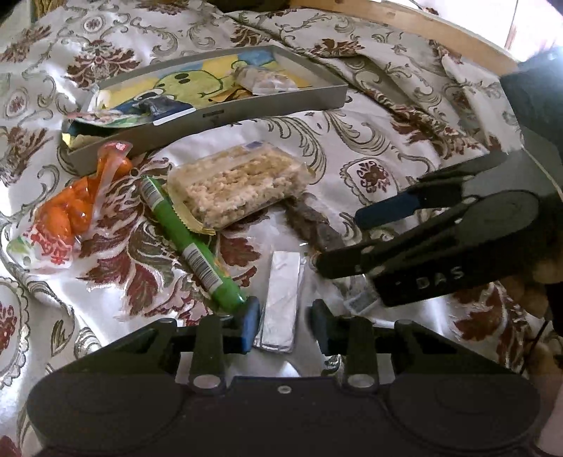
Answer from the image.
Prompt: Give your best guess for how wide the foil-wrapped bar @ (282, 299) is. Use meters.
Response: 0.019 m

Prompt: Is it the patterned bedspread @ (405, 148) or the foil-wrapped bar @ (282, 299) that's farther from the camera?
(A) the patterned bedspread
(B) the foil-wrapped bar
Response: (A)

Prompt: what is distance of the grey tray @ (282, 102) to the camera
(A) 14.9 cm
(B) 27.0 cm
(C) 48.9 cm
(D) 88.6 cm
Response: (B)

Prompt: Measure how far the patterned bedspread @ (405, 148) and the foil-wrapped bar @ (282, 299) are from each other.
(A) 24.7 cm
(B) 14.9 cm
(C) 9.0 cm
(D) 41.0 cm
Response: (A)

